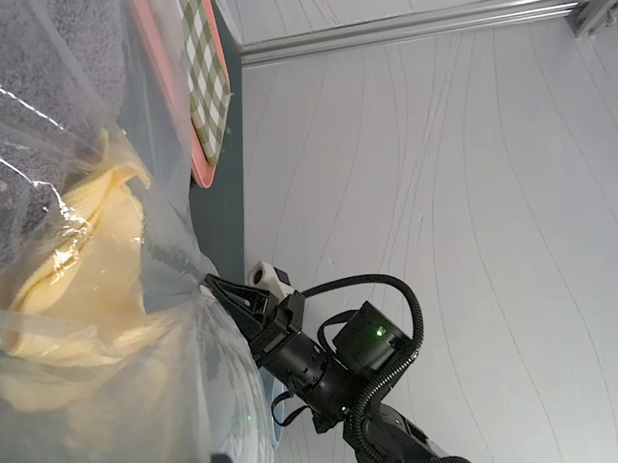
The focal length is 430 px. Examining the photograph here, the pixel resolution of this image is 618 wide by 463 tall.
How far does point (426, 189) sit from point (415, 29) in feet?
0.866

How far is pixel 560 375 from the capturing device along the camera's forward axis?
764 mm

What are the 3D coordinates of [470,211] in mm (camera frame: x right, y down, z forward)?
(253, -30, 804)

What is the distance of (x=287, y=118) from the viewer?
2.755 ft

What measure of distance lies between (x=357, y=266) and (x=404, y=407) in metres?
0.229

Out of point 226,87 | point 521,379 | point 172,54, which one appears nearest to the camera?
point 172,54

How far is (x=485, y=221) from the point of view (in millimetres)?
801

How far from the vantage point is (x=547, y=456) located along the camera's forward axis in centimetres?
74.9

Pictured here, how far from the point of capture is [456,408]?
2.502ft

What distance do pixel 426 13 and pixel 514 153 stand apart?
26.9 cm

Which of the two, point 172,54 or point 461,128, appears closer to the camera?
point 172,54

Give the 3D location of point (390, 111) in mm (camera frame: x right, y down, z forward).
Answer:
(131, -200, 834)

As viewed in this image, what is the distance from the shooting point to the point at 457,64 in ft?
2.757

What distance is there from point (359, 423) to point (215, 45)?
465mm

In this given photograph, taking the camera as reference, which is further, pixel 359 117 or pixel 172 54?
pixel 359 117

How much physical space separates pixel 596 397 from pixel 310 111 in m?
0.615

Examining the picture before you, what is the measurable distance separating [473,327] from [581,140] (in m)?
0.324

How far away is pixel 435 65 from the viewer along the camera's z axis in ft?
2.766

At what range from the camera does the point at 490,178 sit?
2.660 ft

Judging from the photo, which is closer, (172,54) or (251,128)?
(172,54)

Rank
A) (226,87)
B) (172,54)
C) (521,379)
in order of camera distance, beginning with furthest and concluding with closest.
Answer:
(521,379)
(226,87)
(172,54)

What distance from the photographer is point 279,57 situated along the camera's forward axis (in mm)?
842

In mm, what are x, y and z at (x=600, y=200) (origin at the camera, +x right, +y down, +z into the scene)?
(432, -43, 797)
